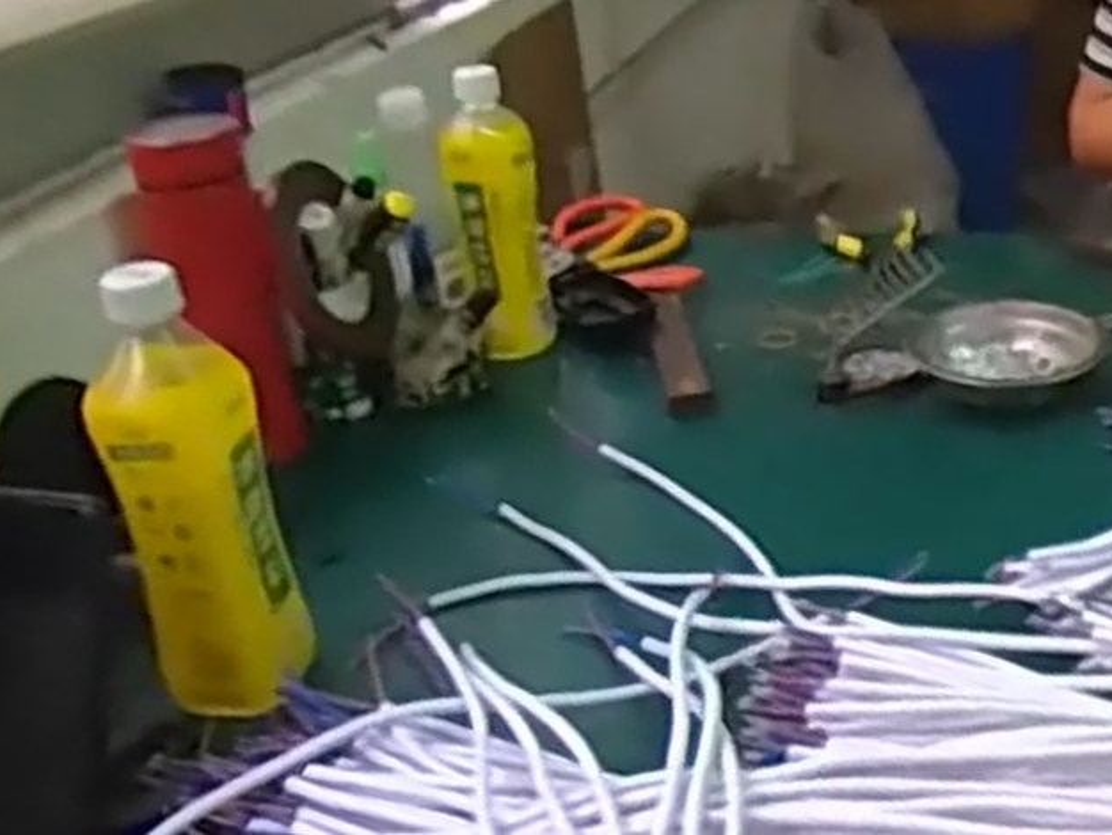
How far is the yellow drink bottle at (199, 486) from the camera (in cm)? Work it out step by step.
Edge pixels: (126, 262), (263, 714)
True span ≈ 20.4 cm
Span in pixels = √((263 − 126)² + (714 − 262)²) = 472 px
Focal length ≈ 1360 px
Distance = focal length × true span ÷ span in pixels = 1360 × 20.4 ÷ 472 = 58.8 cm
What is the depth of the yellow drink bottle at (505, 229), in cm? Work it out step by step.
Edge pixels: (473, 63), (513, 361)
True span ≈ 21.0 cm
Span in pixels = √((513 − 473)² + (361 − 63)²) = 301 px
Distance = focal length × true span ÷ span in pixels = 1360 × 21.0 ÷ 301 = 94.9 cm
